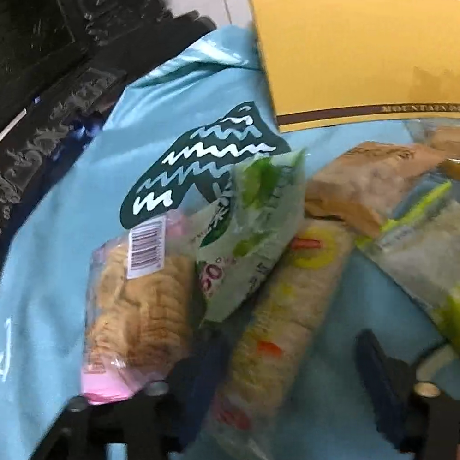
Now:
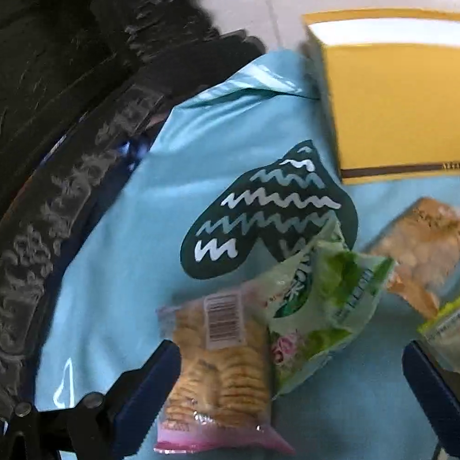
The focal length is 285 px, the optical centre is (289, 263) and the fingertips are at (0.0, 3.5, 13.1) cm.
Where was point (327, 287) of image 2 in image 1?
[246, 196]
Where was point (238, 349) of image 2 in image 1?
[157, 276]
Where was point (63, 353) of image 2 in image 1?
[6, 314]
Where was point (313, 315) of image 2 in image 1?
[236, 231]
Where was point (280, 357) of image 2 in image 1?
[207, 285]
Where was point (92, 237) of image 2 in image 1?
[40, 206]
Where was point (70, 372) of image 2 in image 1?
[8, 330]
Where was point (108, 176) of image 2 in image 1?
[60, 149]
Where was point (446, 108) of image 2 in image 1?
[378, 47]
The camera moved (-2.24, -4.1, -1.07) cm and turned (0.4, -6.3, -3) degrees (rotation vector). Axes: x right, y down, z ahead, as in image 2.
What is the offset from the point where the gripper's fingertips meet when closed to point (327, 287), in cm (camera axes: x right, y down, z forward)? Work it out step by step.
Same point in image 1: (246, 196)
Lens distortion: small
With the camera's turn undone = (246, 196) rotated by (-0.4, 6.3, 3) degrees = (281, 197)
Parallax in y = 197 - 287 = -90 px
Pixels from centre = 197 - 263 = -66 px
Depth = (focal length * move down - pixels from centre * move ahead) / parallax = (285 * (-4.1) - (-66) * (-1.07)) / (-90) = (-1168.5 - 70.62) / (-90) = -1239.12 / (-90) = 13.8 cm
Right of the camera = (x - centre x) * depth / focal length = (327 - 289) * 13.8 / 285 = 1.8 cm
Down from the camera = (y - centre y) * depth / focal length = (287 - 263) * 13.8 / 285 = 1.2 cm
Offset = (right, down, depth) - fingertips = (1.8, 1.2, 13.8) - (0.0, 3.5, 13.1) = (1.8, -2.3, 0.7) cm
Between the fingers? no
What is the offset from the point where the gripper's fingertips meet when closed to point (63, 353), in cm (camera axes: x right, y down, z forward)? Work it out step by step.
Same point in image 1: (6, 314)
Lens distortion: too large to triangulate
Estimated depth ~ 16.3 cm
Right of the camera ~ -17.8 cm
Down from the camera ~ 7.1 cm
Offset = (right, down, depth) - fingertips = (-17.8, 7.1, 16.3) - (0.0, 3.5, 13.1) = (-17.8, 3.6, 3.2) cm
Between the fingers? no
